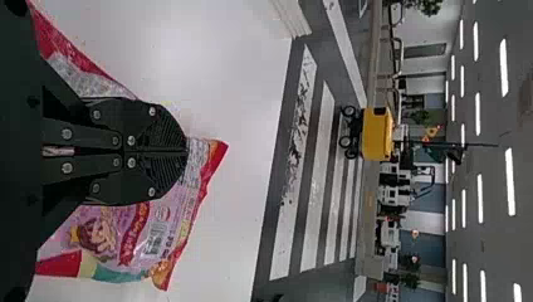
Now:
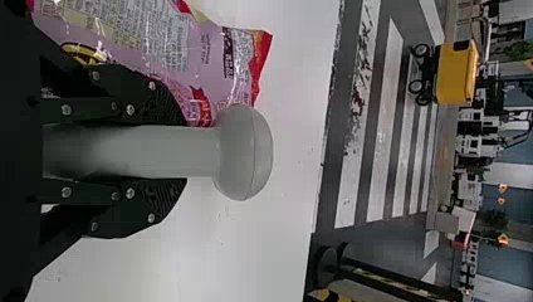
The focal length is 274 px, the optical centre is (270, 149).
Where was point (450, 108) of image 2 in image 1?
[373, 163]
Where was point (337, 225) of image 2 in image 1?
[272, 277]
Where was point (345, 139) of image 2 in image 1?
[282, 189]
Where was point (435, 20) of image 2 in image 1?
[360, 87]
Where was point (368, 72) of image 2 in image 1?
[305, 127]
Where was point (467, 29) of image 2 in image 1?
[383, 96]
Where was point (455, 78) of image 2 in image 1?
[376, 138]
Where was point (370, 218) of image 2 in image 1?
[303, 267]
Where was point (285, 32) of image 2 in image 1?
[238, 117]
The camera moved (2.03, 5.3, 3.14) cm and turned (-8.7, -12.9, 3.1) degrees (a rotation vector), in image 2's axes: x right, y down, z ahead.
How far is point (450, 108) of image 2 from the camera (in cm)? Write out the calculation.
Match in image 1: (373, 163)
Lens distortion: small
Without the rotation = (373, 163) rotated by (8.7, 12.9, -3.1) degrees = (452, 112)
Parallax in y = 112 - 108 = 4 px, too small to triangulate
Depth by eye ≈ 637.6 cm
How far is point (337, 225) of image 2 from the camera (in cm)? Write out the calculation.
Match in image 1: (272, 277)
Lens distortion: small
Without the rotation = (272, 277) rotated by (8.7, 12.9, -3.1) degrees = (339, 230)
Parallax in y = 230 - 225 = 5 px, too small to triangulate
Depth by eye ≈ 230.7 cm
